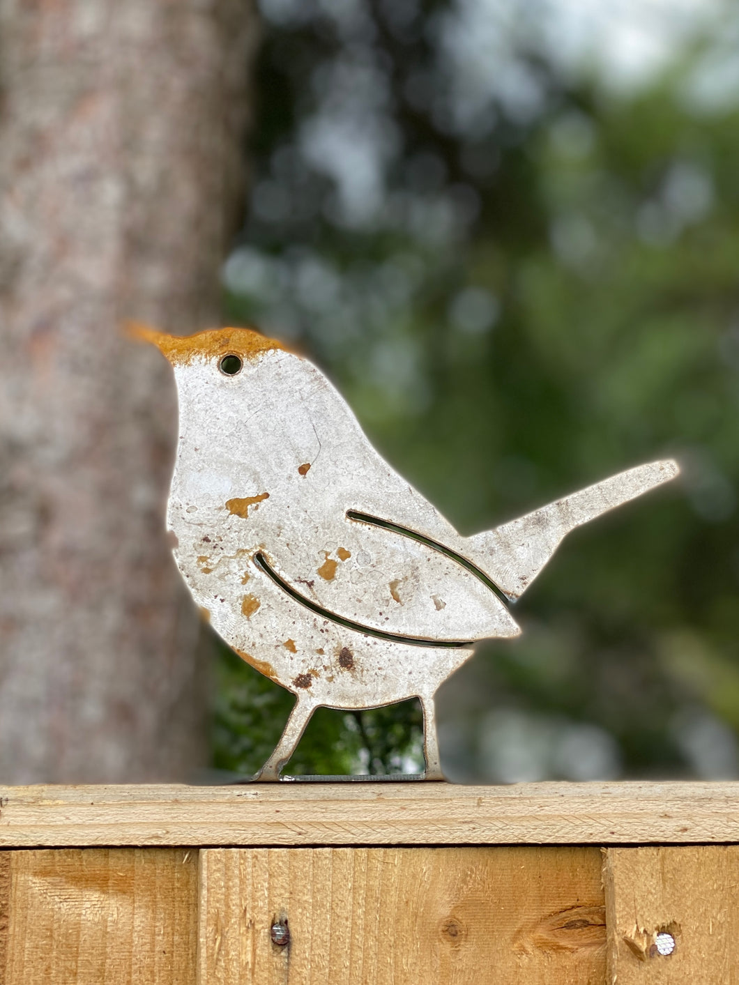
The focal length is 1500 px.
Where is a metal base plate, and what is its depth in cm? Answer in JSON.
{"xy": [352, 779], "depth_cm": 51.0}
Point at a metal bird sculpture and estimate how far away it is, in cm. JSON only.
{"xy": [337, 538], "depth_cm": 51.6}
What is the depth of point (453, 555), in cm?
51.8
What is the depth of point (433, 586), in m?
0.514
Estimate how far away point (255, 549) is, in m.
0.516
